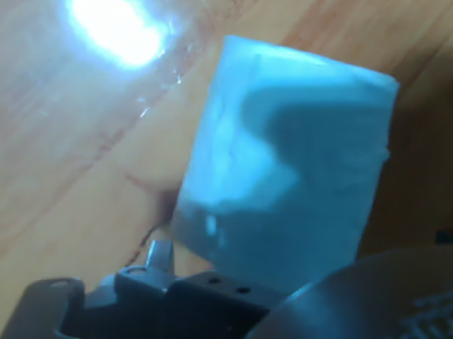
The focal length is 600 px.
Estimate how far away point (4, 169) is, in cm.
35.7
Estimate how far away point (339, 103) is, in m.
0.271
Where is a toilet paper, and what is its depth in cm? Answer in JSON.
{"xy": [291, 141], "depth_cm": 27.2}
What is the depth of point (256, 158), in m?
0.273
